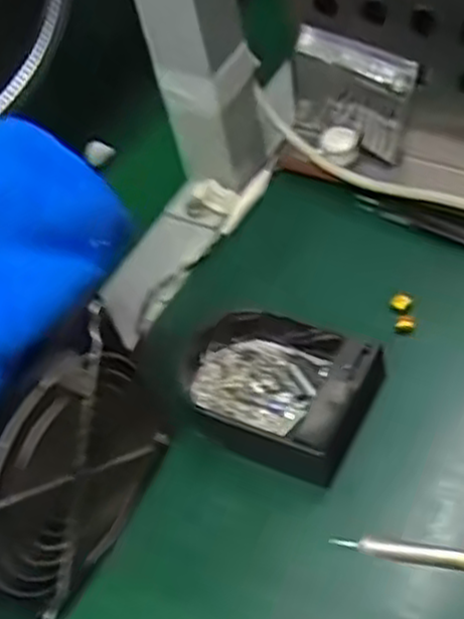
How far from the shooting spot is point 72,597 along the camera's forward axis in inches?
14.30

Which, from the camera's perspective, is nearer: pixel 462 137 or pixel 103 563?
pixel 103 563

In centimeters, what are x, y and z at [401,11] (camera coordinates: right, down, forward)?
(9.5, -16.0, 45.0)

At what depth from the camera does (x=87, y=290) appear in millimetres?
338

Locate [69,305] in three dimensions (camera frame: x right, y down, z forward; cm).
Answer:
(-6.5, 0.0, 33.0)

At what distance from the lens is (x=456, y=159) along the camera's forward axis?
50.5cm

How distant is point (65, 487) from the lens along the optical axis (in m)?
0.343

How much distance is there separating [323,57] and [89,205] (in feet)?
0.710

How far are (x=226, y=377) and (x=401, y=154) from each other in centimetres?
19.3

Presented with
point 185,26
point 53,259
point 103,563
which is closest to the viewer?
point 53,259

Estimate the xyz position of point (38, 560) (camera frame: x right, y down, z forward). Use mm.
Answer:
(-83, 109, 335)

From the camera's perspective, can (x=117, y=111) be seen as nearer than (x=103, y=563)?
No

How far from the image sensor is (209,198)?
0.528m

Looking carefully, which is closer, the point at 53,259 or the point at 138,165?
the point at 53,259

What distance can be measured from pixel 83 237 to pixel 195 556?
0.161 m

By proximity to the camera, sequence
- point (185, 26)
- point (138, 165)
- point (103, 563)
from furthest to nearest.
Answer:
point (138, 165), point (185, 26), point (103, 563)

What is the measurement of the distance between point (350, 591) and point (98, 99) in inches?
14.59

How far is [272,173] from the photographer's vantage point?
21.24 inches

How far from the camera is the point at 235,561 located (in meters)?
0.377

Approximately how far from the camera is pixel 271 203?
0.526 m

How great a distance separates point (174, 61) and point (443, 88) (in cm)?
15.7

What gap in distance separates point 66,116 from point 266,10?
0.575ft

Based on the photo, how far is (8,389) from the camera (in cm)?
30.4
